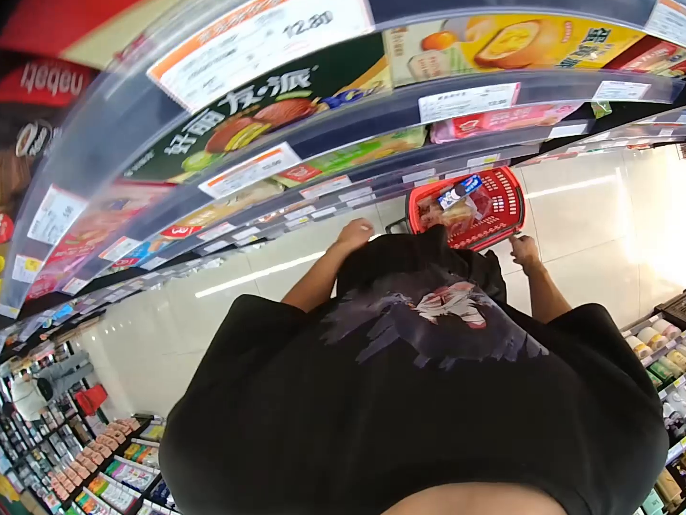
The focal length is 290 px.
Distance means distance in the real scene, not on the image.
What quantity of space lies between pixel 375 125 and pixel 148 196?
0.837ft

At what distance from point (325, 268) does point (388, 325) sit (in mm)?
292

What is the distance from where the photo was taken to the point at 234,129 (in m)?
0.211

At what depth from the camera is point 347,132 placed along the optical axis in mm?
270

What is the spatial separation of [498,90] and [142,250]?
731mm

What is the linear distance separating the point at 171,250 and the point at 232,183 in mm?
456

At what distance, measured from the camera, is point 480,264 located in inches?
19.94

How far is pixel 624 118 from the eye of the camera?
12.02 inches

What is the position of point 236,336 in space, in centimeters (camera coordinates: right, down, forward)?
(-12.8, 9.1, 32.3)

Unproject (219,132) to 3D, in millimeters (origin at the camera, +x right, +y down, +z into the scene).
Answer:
(-100, -99, 204)

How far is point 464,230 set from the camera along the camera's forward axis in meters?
1.218

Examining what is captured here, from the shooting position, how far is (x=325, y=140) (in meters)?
0.274

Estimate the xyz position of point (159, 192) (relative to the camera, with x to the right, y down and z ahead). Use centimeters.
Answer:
(-20.2, -7.2, 26.8)

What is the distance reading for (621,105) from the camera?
302 millimetres

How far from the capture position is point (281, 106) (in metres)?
0.203

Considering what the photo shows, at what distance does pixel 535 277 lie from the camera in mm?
495
